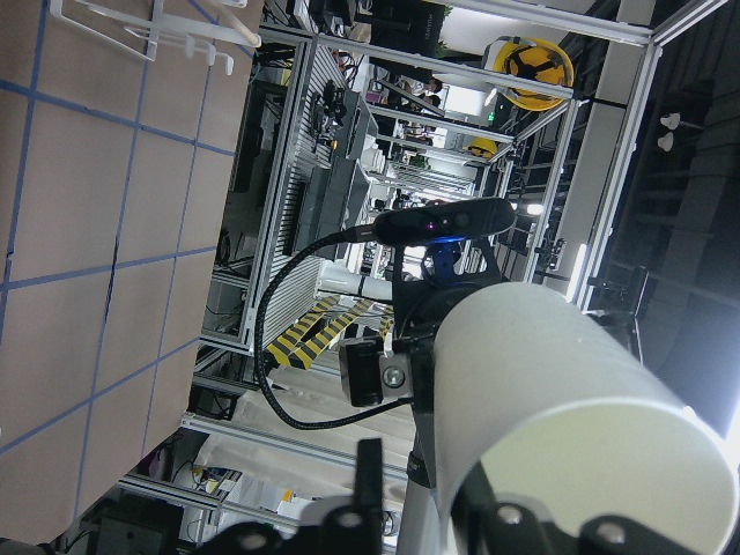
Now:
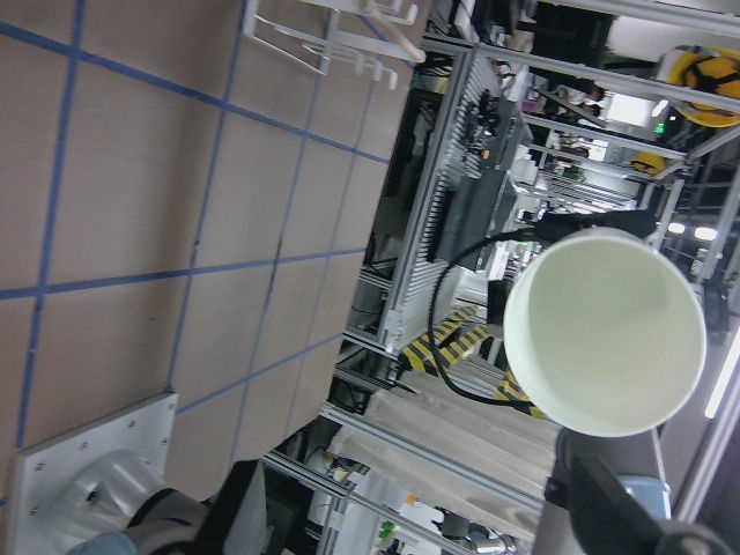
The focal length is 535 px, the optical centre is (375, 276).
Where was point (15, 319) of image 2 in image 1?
out of view
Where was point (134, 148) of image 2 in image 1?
out of view
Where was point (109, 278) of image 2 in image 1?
out of view
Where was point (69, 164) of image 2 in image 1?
out of view
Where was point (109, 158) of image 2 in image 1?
out of view
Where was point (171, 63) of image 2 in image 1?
out of view
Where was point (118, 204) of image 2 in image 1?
out of view
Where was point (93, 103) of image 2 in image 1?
out of view
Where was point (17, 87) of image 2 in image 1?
out of view
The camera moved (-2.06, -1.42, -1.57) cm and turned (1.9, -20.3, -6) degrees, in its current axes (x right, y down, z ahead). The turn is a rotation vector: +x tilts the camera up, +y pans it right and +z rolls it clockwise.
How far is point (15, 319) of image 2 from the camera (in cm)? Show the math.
Match in image 1: out of view, so can't triangulate
Estimated depth ≈ 49.7 cm
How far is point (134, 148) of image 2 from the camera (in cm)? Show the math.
Match in image 1: out of view, so can't triangulate
Estimated depth ≈ 54.9 cm
